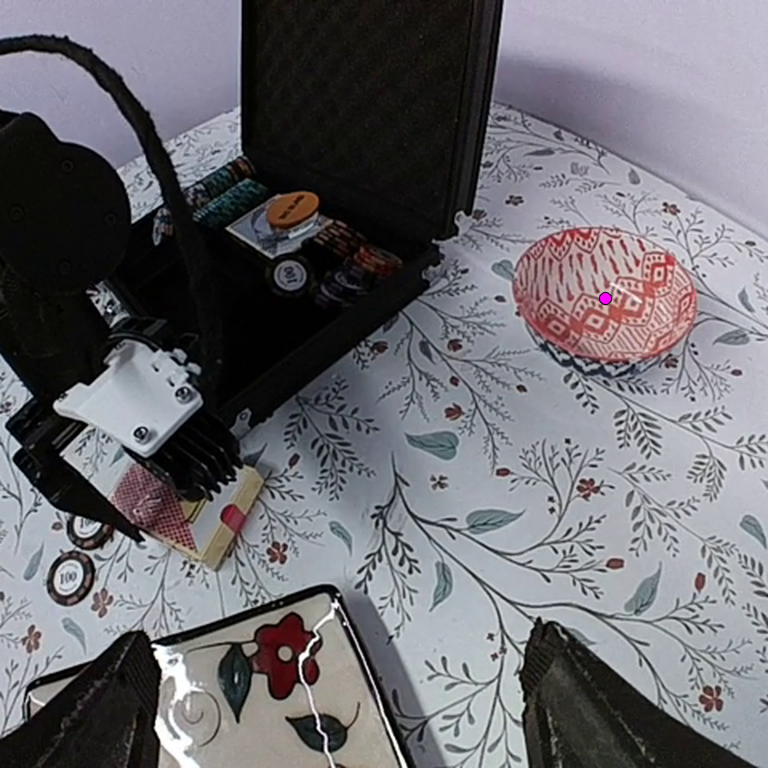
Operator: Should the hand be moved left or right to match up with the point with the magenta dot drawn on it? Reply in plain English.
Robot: Right, as far as I can tell.
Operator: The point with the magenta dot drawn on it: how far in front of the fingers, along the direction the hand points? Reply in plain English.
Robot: Close to 0.272 m.
